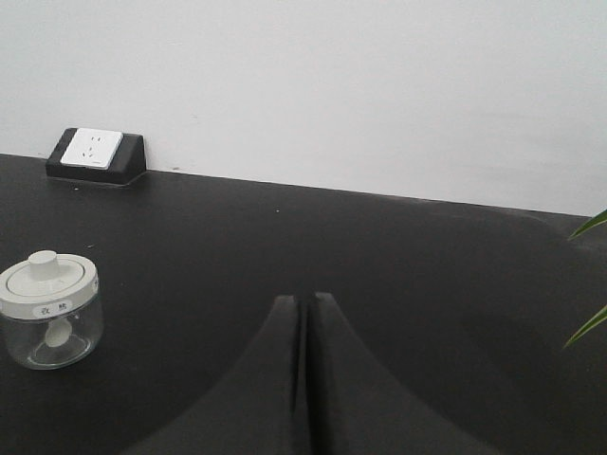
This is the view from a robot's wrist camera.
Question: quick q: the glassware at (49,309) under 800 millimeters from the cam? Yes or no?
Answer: yes

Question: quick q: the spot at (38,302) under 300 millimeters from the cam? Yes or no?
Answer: no

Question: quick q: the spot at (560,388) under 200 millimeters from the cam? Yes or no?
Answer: no

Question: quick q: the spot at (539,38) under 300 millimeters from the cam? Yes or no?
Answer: no

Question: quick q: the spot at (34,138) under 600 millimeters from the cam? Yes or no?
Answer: no

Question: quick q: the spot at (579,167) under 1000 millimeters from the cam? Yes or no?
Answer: yes

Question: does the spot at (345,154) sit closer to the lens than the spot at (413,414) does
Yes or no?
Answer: no

